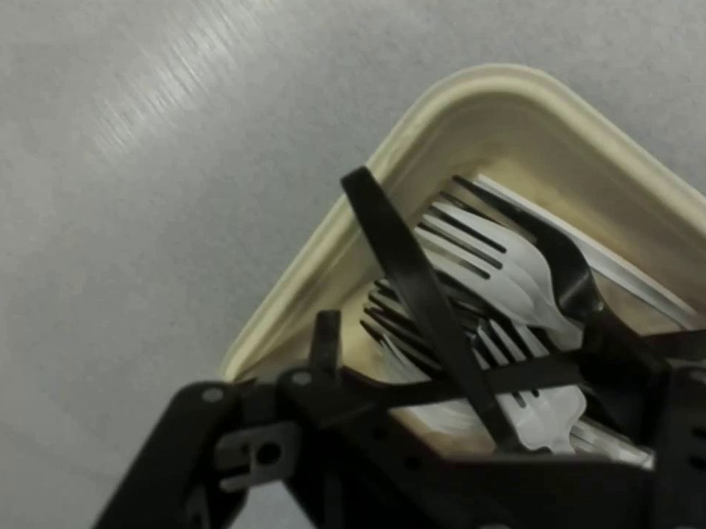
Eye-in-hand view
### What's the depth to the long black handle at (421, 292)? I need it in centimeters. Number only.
14.2

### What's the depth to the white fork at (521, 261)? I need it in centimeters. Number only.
17.1

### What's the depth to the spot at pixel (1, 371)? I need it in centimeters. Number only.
28.3

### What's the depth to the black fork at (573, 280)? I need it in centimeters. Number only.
17.3

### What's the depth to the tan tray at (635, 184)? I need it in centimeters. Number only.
13.3

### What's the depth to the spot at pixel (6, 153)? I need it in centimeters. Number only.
23.9

